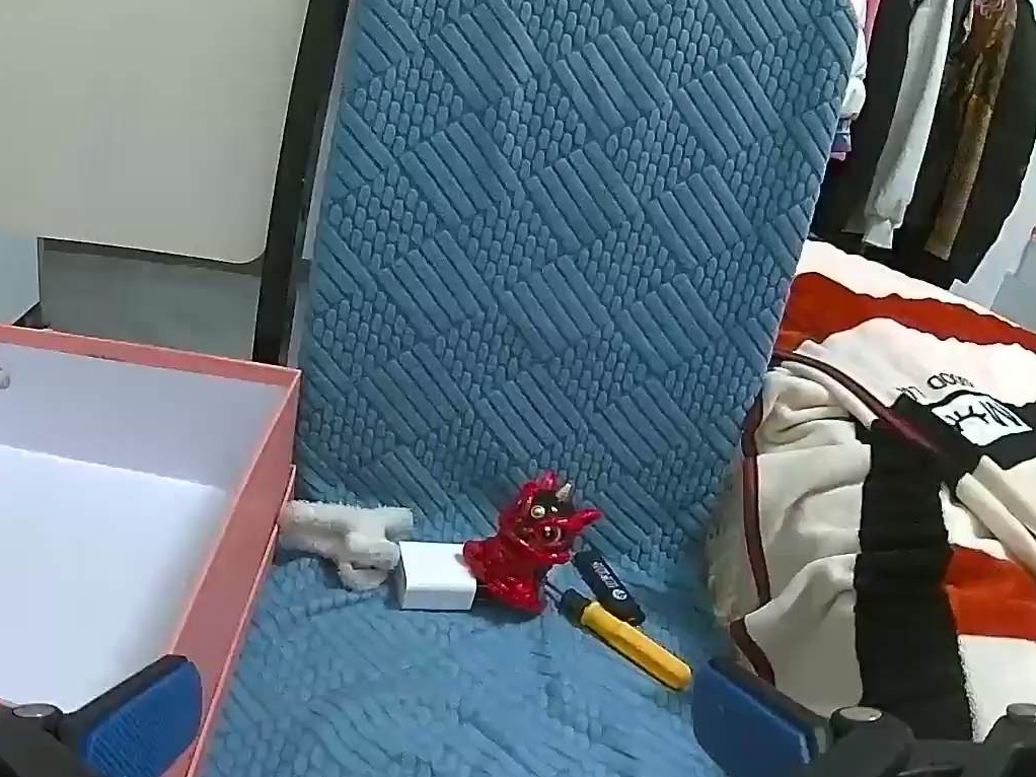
Estimate the distance from the camera to the white charger at pixel (436, 587). Report lengths in centimetres.
Answer:
53.7 cm.
is the white charger at pixel (436, 587) over 2.4 cm wide
(yes/no)
Answer:
Yes.
Measure how far the white charger at pixel (436, 587) and the pink box at pixel (208, 582) are from each other. Report lengths in centimetres.
Answer:
20.7 cm.
Which is the more distant of the red figurine at pixel (529, 542) and the pink box at pixel (208, 582)?
Answer:
The red figurine.
If you measured straight from the red figurine at pixel (529, 542) to the black USB stick at pixel (608, 582) with a ruler, what would you get, in centimetres?
Answer:
10.9 cm.
